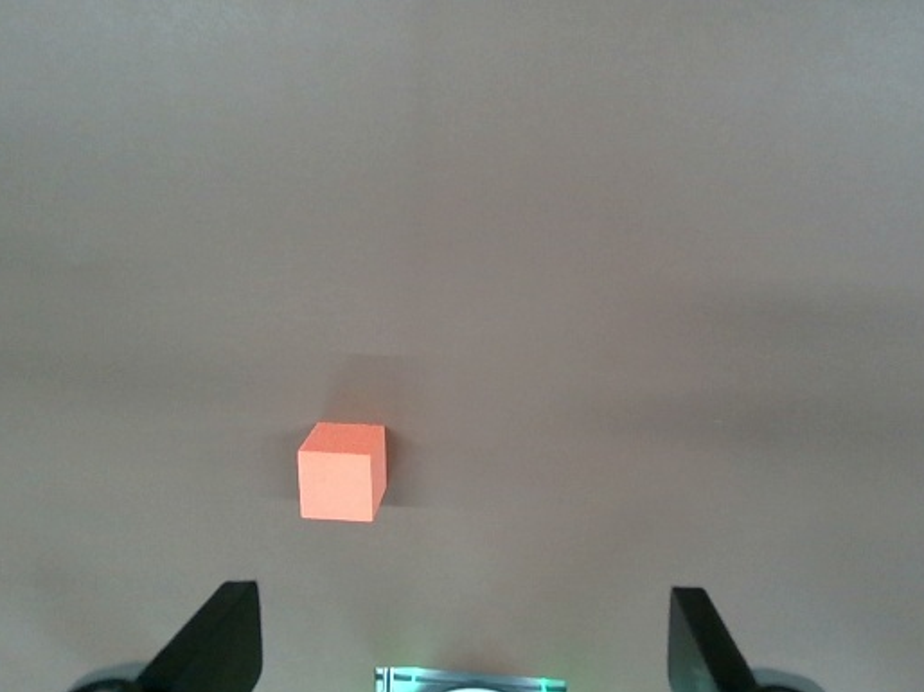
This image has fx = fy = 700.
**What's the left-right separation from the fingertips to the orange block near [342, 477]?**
12.9 centimetres left

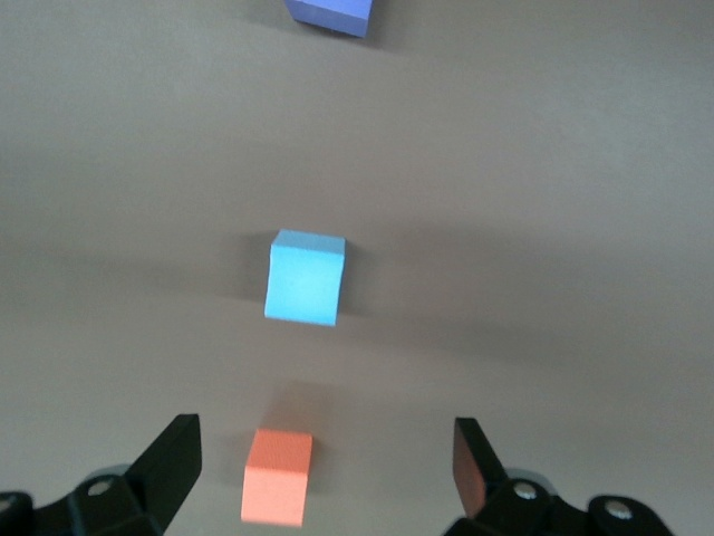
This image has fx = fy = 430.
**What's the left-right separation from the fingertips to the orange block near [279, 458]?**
6.7 centimetres left

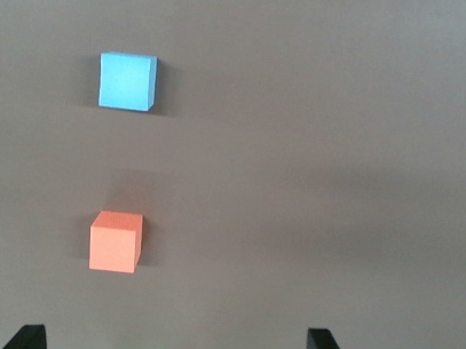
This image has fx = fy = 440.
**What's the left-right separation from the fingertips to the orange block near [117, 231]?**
10.8 centimetres left

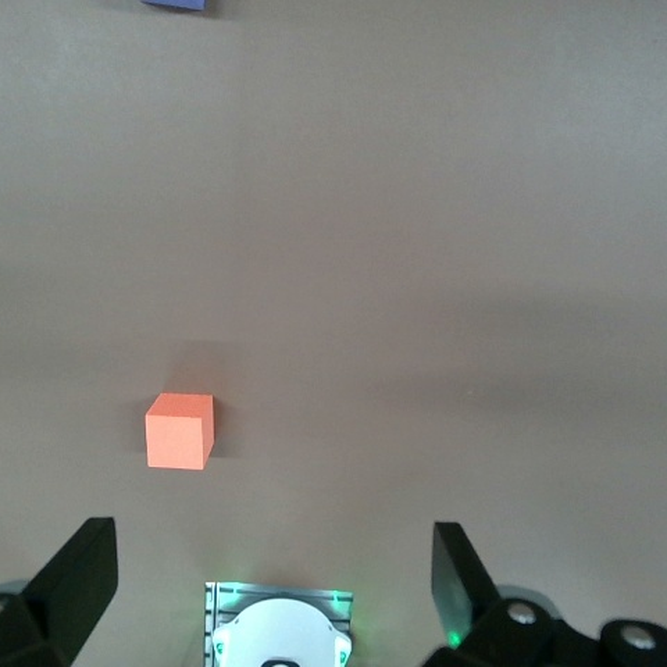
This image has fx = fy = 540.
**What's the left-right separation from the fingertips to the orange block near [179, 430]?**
12.8 centimetres left

